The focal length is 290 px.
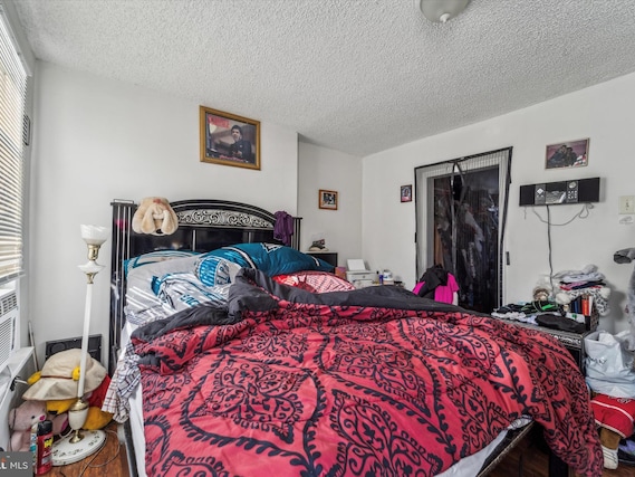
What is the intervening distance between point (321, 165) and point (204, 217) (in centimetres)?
188

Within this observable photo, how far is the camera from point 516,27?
1.79 m

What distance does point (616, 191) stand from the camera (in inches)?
90.7

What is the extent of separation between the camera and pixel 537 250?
2.74 metres

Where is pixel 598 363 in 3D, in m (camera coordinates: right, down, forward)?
(1.83, 0.81, 1.95)

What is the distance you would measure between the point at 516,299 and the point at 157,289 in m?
3.15

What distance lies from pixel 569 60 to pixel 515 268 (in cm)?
174

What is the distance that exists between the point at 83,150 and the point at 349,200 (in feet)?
10.2

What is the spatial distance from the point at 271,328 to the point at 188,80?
86.2 inches

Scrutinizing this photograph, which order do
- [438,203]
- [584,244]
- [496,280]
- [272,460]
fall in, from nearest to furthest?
1. [272,460]
2. [584,244]
3. [496,280]
4. [438,203]

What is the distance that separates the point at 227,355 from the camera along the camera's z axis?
3.42 ft

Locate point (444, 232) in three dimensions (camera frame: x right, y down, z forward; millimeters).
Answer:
(1522, -66, 3564)

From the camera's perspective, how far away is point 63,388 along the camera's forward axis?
1.78 meters

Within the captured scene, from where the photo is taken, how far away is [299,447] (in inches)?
24.0

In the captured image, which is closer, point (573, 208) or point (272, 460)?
point (272, 460)

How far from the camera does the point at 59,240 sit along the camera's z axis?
86.2 inches

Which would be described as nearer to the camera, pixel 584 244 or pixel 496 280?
pixel 584 244

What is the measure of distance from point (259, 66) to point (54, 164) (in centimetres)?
171

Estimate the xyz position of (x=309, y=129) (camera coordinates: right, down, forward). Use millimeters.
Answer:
(-96, -1261, 3396)

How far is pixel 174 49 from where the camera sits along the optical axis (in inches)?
78.8

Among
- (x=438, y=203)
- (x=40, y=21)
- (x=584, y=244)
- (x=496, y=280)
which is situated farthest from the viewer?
(x=438, y=203)

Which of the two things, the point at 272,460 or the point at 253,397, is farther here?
the point at 253,397

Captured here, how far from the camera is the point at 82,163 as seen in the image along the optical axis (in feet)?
7.49
